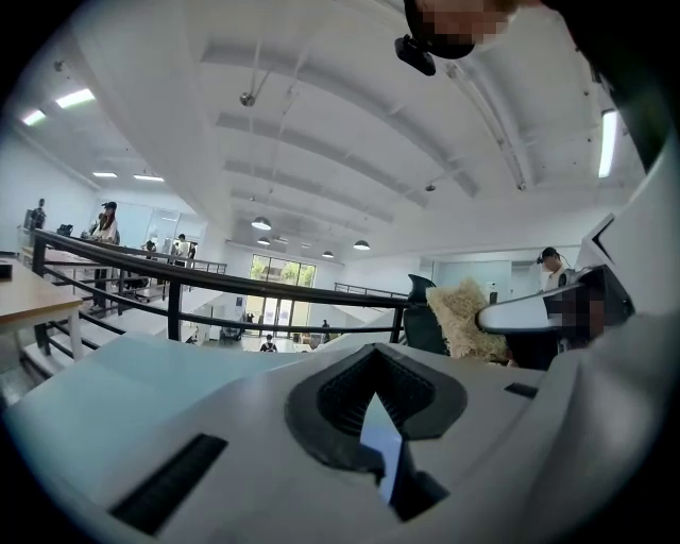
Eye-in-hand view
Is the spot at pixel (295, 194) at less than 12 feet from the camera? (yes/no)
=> No
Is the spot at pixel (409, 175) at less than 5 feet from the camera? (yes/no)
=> No
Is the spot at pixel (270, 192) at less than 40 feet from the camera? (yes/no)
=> Yes
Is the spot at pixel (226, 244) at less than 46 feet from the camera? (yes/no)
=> Yes
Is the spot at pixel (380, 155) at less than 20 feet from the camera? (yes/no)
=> Yes
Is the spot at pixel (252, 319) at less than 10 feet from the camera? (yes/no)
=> No
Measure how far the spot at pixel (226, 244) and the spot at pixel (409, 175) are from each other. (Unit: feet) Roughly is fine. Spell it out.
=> Twenty-four feet
